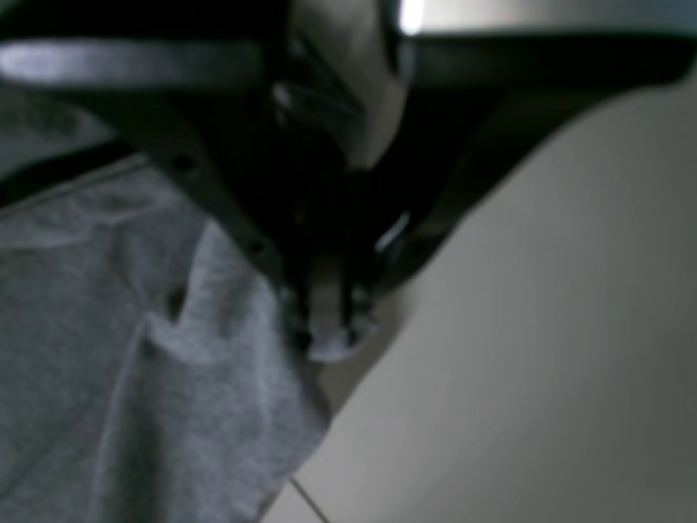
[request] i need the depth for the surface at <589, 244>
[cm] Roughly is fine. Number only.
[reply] 15
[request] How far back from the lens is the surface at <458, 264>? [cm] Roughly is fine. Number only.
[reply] 15
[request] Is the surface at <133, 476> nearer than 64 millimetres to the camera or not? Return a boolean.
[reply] false
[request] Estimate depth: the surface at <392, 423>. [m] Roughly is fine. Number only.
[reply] 0.16
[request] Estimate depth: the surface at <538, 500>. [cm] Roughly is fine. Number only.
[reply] 16
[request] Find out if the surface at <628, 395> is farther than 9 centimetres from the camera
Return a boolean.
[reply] true
